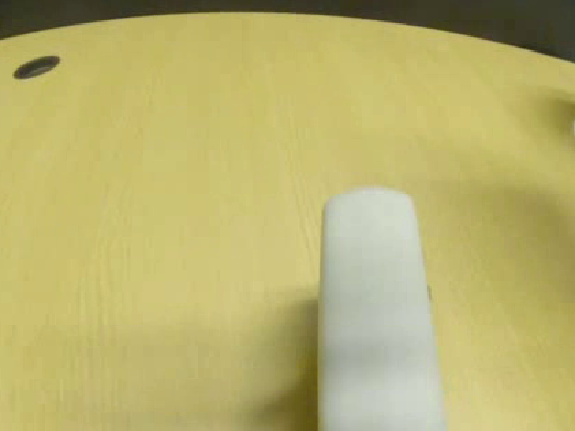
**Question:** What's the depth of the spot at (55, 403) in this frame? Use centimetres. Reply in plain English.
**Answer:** The spot at (55, 403) has a depth from the camera of 19.2 centimetres.

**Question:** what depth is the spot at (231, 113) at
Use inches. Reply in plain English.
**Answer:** Along the camera's viewing axis, the spot at (231, 113) is 15.4 inches out.

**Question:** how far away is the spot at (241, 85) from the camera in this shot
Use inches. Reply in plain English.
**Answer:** The spot at (241, 85) sits 17.0 inches from the camera.

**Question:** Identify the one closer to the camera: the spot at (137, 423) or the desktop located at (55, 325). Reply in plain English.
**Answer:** Comparing how far the spot at (137, 423) and the desktop located at (55, 325) are from the camera, the nearer is the spot at (137, 423).

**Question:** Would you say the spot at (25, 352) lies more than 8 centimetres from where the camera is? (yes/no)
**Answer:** yes

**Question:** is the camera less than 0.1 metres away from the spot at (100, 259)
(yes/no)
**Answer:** no

